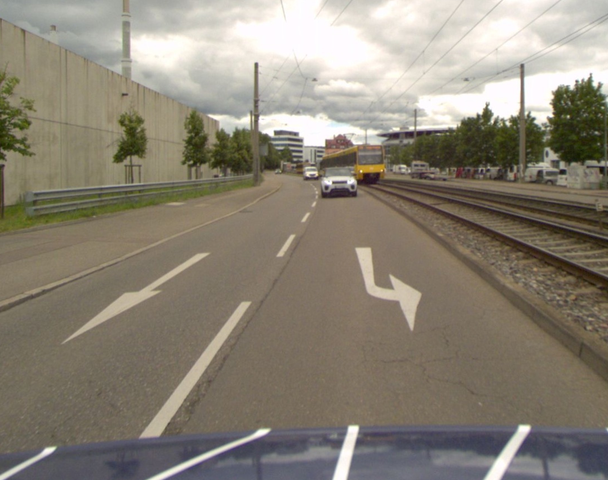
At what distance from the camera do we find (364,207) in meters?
19.4

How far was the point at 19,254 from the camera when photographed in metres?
10.6

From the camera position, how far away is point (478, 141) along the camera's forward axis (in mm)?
58892

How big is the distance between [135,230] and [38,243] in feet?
9.81

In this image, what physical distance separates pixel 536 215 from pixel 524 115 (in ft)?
113

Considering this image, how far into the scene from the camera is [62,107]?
24.9 m

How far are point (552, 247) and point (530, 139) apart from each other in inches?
1710

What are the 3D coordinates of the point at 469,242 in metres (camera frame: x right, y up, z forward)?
(3.40, -0.03, 10.00)

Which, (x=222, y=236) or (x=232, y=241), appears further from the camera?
(x=222, y=236)

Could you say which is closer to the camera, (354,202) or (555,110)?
(354,202)

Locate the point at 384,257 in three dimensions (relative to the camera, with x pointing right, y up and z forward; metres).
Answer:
(1.45, -0.27, 8.81)

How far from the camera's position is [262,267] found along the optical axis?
8888 mm

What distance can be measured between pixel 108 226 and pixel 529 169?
47746mm

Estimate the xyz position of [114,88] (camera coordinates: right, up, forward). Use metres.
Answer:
(-11.15, 9.21, 30.75)

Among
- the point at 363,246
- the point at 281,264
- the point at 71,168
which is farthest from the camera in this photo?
the point at 71,168

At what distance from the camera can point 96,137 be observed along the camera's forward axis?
28758 mm

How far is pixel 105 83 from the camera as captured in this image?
29.6 meters

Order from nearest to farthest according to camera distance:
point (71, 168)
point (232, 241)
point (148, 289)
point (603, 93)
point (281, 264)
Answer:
point (148, 289) < point (281, 264) < point (232, 241) < point (71, 168) < point (603, 93)

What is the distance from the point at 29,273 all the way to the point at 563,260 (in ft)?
29.2

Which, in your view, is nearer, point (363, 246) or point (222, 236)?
point (363, 246)

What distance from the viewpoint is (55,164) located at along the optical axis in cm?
2456

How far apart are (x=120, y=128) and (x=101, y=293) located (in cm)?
2658

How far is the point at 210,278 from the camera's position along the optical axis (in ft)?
27.3
